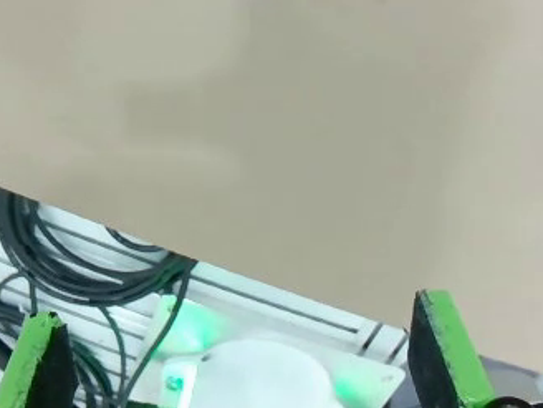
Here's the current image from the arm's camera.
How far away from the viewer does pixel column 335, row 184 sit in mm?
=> 305 mm
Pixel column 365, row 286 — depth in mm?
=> 336 mm
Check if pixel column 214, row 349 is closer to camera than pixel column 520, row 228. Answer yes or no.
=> no
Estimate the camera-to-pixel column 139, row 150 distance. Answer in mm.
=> 300 mm
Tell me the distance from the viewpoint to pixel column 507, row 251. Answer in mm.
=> 321 mm
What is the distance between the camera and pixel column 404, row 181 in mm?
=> 303 mm
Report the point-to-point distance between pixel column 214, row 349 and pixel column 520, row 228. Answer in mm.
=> 312 mm
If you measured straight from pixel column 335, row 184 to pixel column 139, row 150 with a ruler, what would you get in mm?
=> 101 mm
